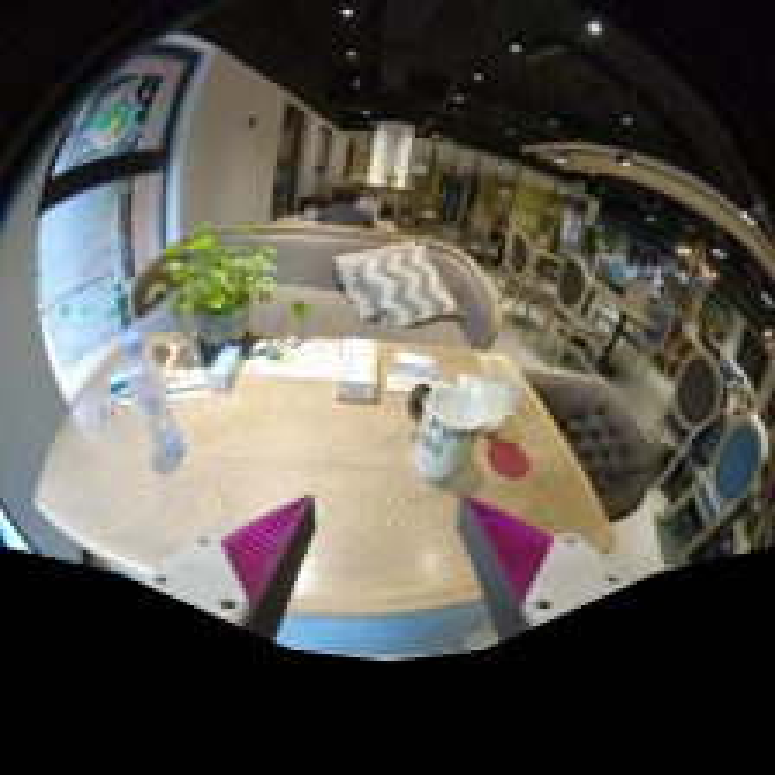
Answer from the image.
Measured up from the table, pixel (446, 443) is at 10 centimetres.
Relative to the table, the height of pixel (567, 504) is 0 centimetres.
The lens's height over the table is 40 centimetres.
